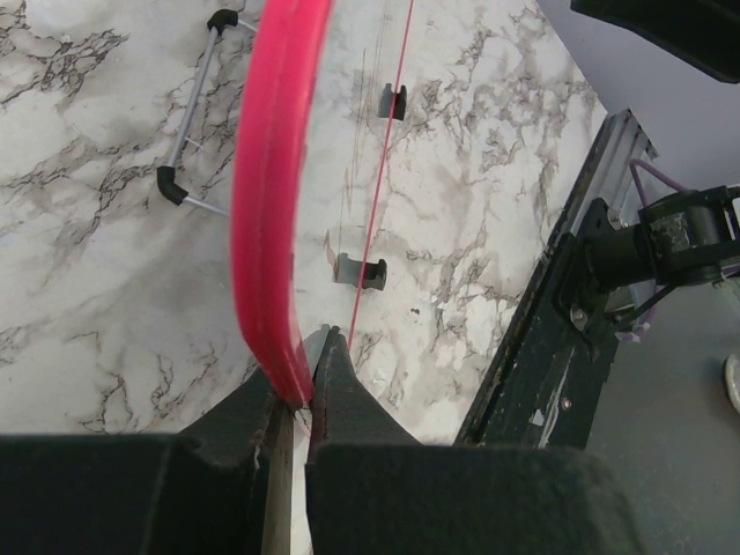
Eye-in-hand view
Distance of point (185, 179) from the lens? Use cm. I'd say 31.3 centimeters.
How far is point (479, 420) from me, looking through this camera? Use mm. That's 430 millimeters.
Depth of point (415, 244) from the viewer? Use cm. Somewhere near 43.2 centimeters.
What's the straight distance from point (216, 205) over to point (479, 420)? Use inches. My estimate is 10.9 inches.
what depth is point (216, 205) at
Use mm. It's 322 millimeters away.
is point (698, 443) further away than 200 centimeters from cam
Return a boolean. False
